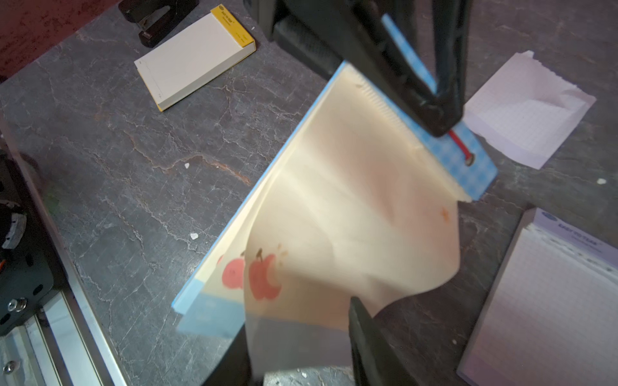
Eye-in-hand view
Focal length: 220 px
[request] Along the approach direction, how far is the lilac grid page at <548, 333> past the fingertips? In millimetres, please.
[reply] 43
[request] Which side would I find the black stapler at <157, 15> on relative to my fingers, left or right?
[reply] left
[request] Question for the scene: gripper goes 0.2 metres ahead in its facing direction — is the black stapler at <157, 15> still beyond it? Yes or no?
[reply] Yes.
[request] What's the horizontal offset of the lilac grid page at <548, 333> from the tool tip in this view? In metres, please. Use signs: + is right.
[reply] 0.189
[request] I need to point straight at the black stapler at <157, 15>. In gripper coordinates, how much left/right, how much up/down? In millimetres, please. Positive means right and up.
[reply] (-224, 161)
